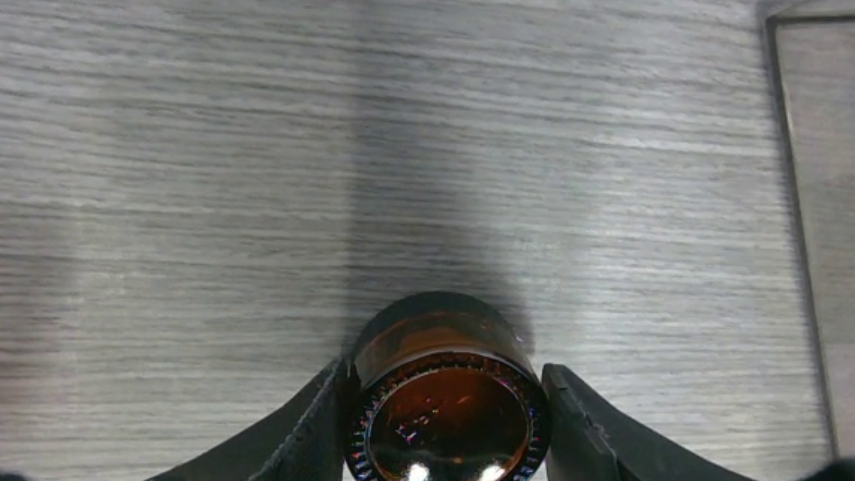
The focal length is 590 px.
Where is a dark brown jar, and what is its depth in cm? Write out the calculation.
Position in the image: (449, 423)
Endpoints: (354, 405), (545, 405)
Span in the image = 545 - 354 = 191 px
Physical span ≈ 4.1 cm
Distance from the camera = focal length · physical span / span in the image = 590 · 4.1 / 191 = 12.7 cm
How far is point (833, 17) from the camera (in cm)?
13.7
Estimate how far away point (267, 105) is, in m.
0.124
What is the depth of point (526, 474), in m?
0.079
